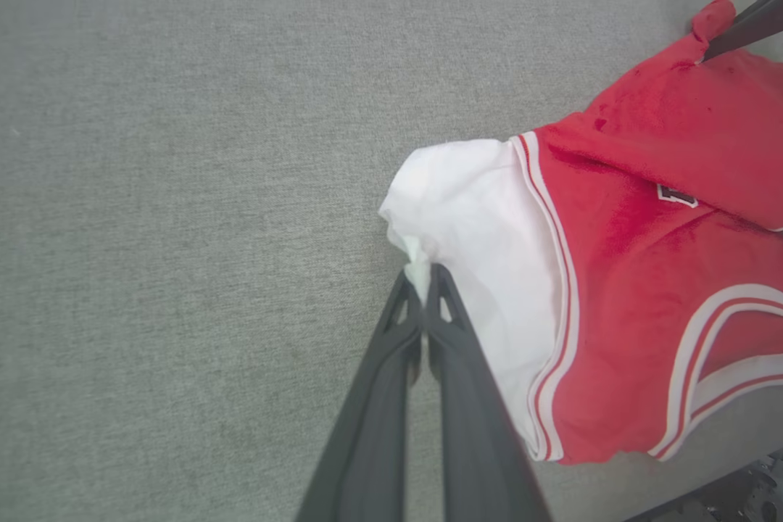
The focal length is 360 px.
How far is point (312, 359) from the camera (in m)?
0.160
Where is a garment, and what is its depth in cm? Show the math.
Pixel: (609, 225)
Edge pixels: (595, 100), (742, 392)
Size in the image = √((742 − 595)² + (392 − 100)²) = 327 px
Physical size ≈ 20.0 cm
Depth = focal length × physical size ÷ size in the image = 360 × 20.0 ÷ 327 = 22.0 cm
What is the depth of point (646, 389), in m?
0.181
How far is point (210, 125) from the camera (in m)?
0.179
